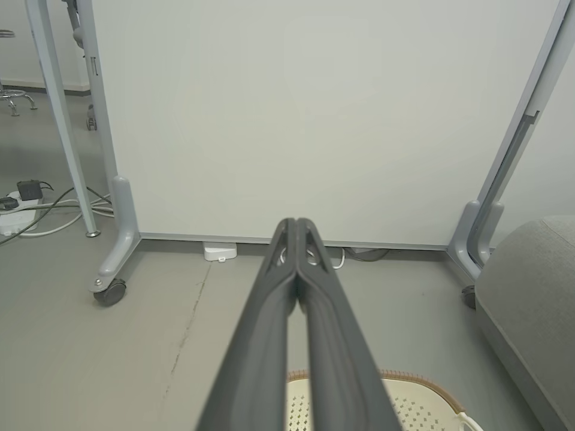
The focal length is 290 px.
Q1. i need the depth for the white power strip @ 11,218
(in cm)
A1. 93.5 cm

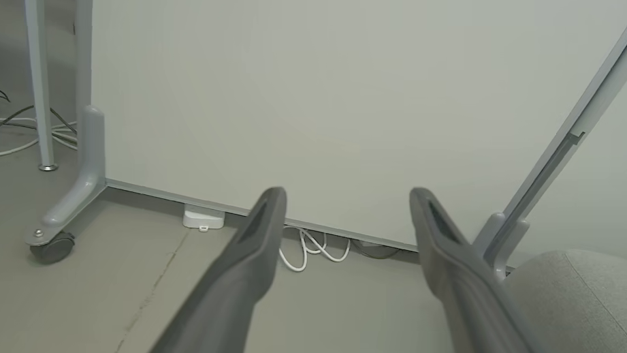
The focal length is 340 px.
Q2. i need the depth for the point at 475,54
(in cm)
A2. 61.3 cm

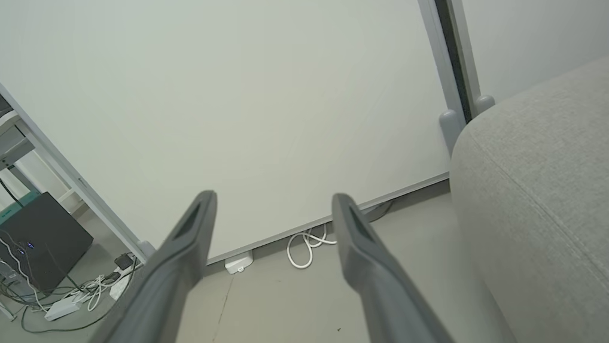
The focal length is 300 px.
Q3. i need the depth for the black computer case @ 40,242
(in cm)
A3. 154.7 cm

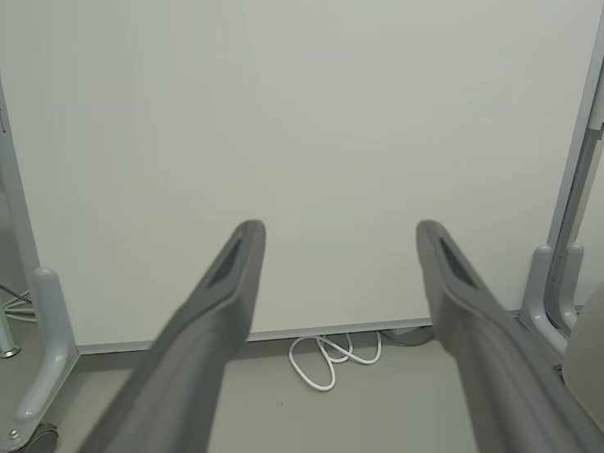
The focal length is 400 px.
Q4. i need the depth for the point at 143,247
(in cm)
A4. 73.9 cm

